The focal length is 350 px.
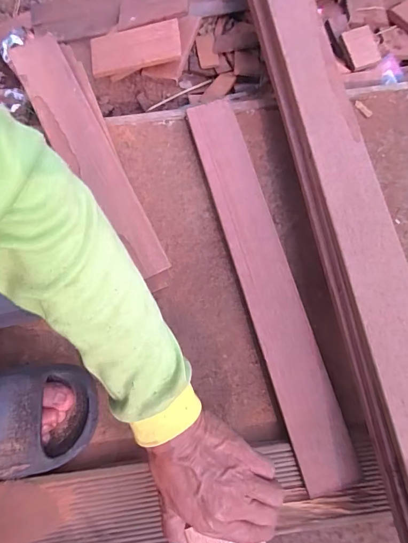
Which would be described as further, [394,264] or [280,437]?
[280,437]

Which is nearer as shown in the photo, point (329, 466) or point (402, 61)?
point (329, 466)

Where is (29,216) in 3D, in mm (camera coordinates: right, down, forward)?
(-87, -28, 174)

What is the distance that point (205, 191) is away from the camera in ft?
1.575

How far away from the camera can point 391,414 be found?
31.2 cm

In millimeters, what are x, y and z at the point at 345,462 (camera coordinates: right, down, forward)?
(154, 208, 378)

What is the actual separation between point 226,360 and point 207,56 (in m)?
0.496

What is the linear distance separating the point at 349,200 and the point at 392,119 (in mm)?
218

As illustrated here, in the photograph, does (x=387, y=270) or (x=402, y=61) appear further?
(x=402, y=61)

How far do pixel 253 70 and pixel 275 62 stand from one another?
4.80 inches

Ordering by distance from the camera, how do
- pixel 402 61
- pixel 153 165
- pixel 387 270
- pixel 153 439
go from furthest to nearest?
pixel 402 61, pixel 153 165, pixel 387 270, pixel 153 439

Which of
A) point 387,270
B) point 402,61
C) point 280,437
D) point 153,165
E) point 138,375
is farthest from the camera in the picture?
point 402,61

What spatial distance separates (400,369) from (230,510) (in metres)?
0.195

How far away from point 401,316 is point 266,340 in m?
0.143

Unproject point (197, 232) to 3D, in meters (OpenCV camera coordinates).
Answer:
(-0.009, -0.053, 0.468)

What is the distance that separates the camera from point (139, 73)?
58.2 centimetres

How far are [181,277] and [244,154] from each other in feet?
0.605

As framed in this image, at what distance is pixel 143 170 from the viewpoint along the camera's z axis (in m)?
0.490

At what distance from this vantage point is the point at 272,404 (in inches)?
16.47

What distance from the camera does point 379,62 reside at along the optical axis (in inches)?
21.74

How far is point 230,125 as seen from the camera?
47.8cm

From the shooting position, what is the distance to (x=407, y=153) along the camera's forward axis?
0.489m

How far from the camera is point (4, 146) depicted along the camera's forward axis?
15.5 centimetres
